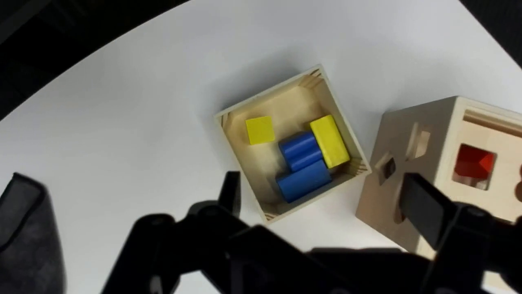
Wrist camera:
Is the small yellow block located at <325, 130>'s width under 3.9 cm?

Yes

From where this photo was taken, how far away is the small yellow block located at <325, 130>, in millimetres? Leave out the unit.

354

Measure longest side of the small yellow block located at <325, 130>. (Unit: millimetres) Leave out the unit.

59

